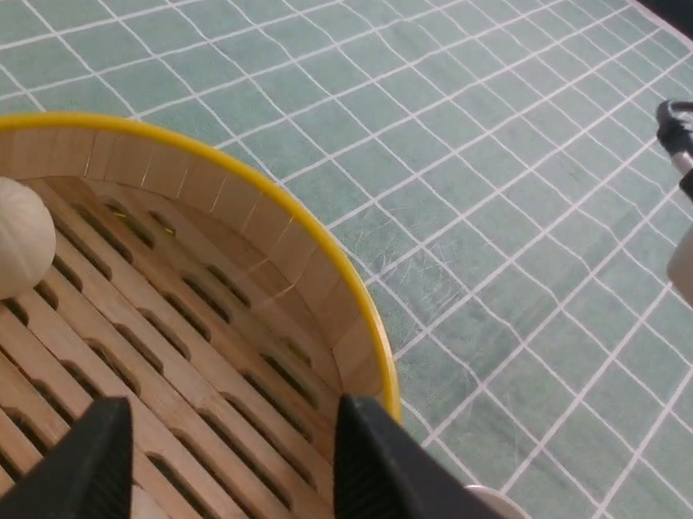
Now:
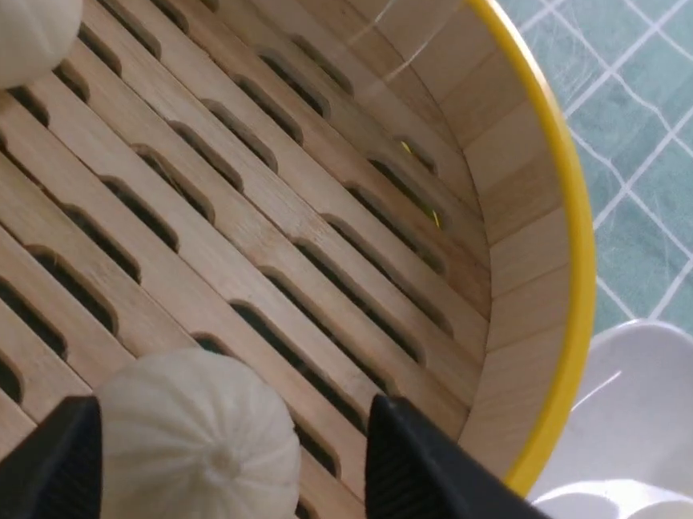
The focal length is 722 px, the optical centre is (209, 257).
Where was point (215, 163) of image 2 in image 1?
[145, 354]
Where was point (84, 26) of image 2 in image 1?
[58, 258]
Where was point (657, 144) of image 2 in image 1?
[510, 352]
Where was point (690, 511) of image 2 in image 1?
out of view
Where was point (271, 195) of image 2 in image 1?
[184, 377]
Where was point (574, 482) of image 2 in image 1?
out of view
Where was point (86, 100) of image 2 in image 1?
[55, 308]
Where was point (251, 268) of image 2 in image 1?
[164, 430]
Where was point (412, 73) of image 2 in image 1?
[295, 293]
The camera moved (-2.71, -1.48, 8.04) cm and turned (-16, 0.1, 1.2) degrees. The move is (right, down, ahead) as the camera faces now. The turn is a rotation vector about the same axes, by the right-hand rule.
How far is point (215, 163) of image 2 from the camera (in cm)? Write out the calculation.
Match in image 1: (145, 354)
Lens distortion: small
Corrected for the turn = (145, 354) rotated by (16, -0.1, -1.2) degrees = (144, 152)
Disparity in x = 144 - 215 = -71 px
Pixels from centre = 144 - 209 = -65 px
Depth = (focal length * move right - pixels from centre * move ahead) / disparity = (722 * (-2.71) - (-65) * 8.04) / (-71) = (-1956.62 - (-522.6)) / (-71) = -1434.02 / (-71) = 20.2 cm
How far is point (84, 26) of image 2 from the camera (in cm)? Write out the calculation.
Match in image 1: (58, 258)
Lens distortion: small
Corrected for the turn = (58, 258) rotated by (16, -0.1, -1.2) degrees = (49, 54)
Disparity in x = 49 - 84 = -35 px
Pixels from centre = 49 - 209 = -160 px
Depth = (focal length * move right - pixels from centre * move ahead) / disparity = (722 * (-2.71) - (-160) * 8.04) / (-35) = (-1956.62 - (-1286.4)) / (-35) = -670.22 / (-35) = 19.1 cm
